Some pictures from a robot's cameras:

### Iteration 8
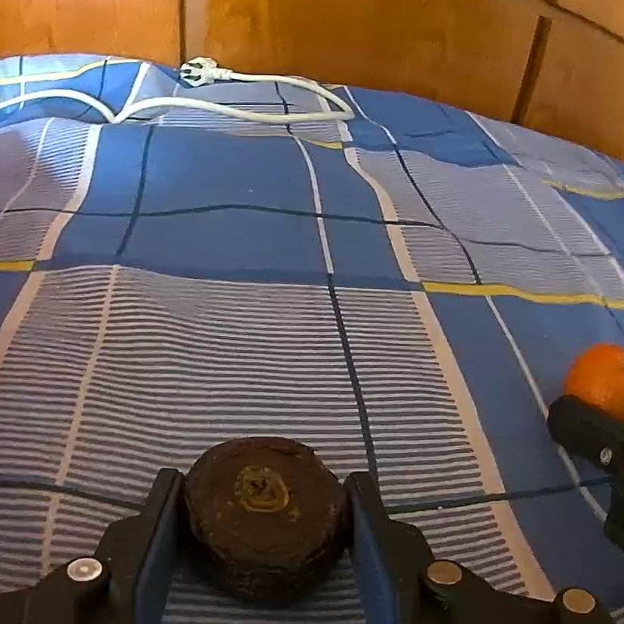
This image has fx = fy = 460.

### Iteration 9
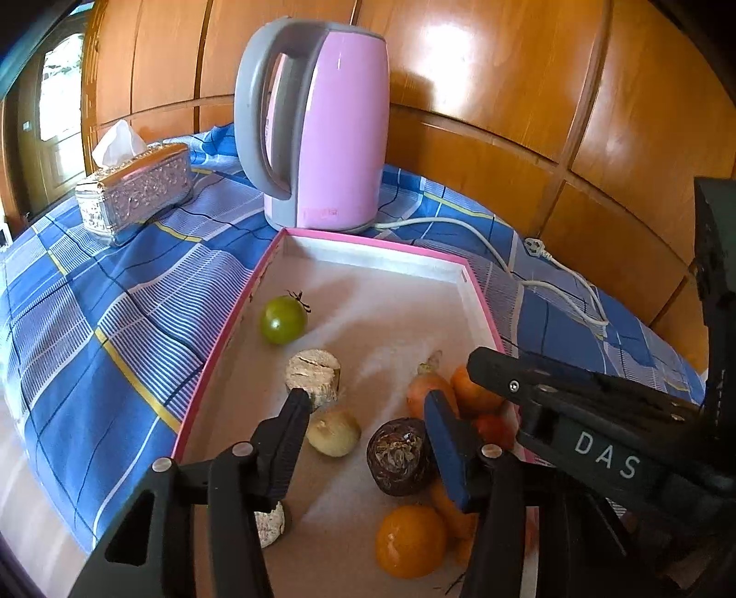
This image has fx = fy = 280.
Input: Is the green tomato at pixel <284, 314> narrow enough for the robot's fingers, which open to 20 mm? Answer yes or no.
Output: No
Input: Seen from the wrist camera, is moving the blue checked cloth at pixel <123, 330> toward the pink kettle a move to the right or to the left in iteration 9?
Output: right
